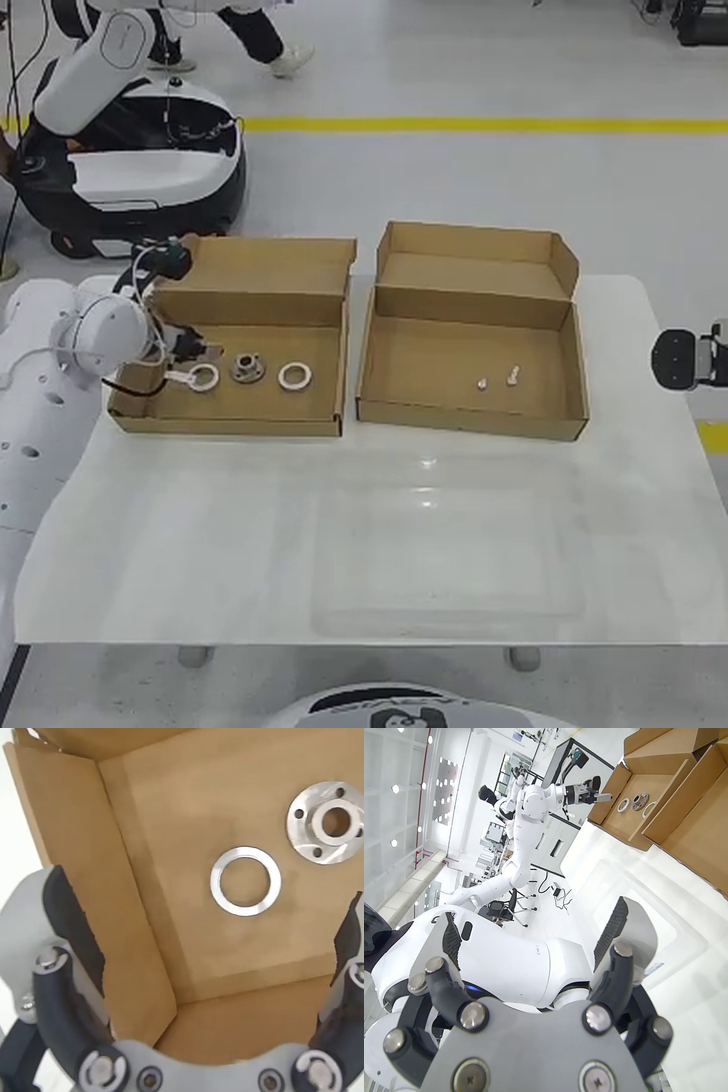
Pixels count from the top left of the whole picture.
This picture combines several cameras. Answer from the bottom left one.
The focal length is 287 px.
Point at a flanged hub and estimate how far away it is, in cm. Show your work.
Pixel: (309, 844)
Endpoints: (301, 855), (355, 789)
Span in the image = sqrt((355 - 301)^2 + (855 - 789)^2) = 85 px
Physical span: about 5.6 cm
Distance from the camera = focal length * physical span / span in the image = 287 * 5.6 / 85 = 18.9 cm
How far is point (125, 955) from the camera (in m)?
0.191
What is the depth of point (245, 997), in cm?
22.0
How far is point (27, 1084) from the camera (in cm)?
7.4
